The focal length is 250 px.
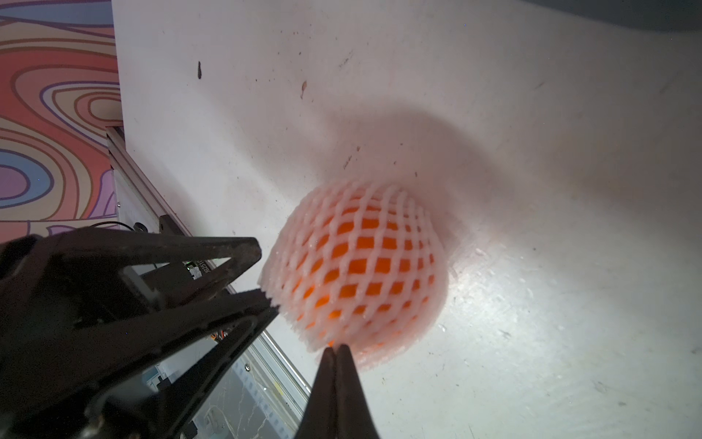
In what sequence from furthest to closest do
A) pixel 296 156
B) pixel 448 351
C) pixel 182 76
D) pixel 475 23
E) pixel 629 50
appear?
1. pixel 182 76
2. pixel 296 156
3. pixel 448 351
4. pixel 475 23
5. pixel 629 50

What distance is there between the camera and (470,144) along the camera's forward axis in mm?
119

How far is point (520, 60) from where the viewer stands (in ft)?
0.333

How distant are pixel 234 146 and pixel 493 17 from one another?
0.673ft

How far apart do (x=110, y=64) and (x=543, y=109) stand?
560mm

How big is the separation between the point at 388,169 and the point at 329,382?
0.354ft

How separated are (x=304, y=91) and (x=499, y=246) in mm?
147

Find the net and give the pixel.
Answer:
(357, 266)

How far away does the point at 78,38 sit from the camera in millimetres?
347

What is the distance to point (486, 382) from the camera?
0.144 m

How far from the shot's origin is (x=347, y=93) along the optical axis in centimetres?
15.0

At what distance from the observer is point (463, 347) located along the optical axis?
148 mm

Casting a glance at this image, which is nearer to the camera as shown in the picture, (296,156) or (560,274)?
(560,274)

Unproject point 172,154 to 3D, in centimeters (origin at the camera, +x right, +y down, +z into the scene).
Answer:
(-20.8, -7.5, 30.7)

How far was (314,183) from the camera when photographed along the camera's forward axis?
0.183 m

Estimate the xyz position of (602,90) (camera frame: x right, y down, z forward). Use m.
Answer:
(0.097, -0.044, 0.091)

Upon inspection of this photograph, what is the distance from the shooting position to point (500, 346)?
0.135 m

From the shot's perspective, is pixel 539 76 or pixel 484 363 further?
pixel 484 363
